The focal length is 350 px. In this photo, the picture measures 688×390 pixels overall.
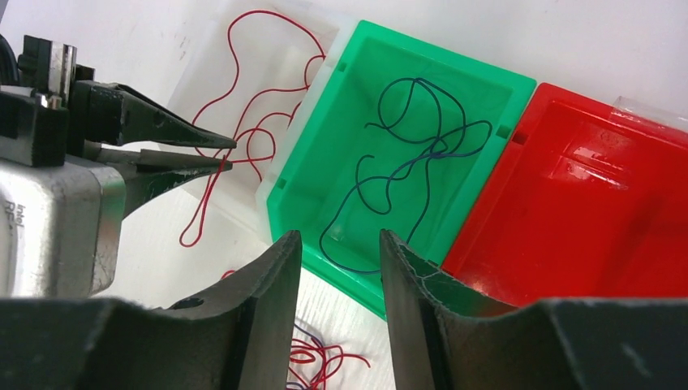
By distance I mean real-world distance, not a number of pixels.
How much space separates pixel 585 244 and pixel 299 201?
0.687 feet

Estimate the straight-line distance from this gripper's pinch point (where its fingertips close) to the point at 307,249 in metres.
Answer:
0.122

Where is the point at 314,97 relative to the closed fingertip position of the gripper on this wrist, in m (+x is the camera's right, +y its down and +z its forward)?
(-0.018, -0.085, 0.093)

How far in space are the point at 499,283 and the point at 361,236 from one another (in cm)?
11.3

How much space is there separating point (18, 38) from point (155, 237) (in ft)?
1.209

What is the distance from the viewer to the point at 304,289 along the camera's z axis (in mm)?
312

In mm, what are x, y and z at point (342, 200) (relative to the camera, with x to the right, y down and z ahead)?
(0, 3, 304)

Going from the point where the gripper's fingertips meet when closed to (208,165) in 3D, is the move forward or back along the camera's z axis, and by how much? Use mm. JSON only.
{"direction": "forward", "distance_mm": 81}

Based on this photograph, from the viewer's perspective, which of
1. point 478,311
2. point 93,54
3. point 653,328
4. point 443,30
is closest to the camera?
point 653,328

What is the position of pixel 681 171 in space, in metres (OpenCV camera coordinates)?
(0.190, -0.014, 0.194)

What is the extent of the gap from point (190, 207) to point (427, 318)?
1.122 ft

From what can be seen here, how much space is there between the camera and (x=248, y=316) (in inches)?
2.60

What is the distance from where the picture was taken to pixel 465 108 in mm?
262

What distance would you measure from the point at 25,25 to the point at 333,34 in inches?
19.08

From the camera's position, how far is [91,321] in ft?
0.109

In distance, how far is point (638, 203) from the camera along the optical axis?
0.791ft

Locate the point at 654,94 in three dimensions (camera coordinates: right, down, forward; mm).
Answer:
(223, -73, 249)

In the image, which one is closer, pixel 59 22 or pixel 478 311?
pixel 478 311

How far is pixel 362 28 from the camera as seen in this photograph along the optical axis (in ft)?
0.773

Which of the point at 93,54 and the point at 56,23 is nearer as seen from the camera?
the point at 93,54

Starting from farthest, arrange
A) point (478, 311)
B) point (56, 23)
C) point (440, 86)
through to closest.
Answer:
point (56, 23), point (440, 86), point (478, 311)

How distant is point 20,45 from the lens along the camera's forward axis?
470 millimetres

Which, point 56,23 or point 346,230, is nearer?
point 346,230

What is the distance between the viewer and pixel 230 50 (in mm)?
364

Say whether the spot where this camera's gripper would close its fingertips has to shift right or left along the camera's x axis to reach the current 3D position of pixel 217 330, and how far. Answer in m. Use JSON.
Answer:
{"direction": "left", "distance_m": 0.016}

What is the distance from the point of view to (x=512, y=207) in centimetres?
26.7

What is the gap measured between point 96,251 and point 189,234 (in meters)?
0.213
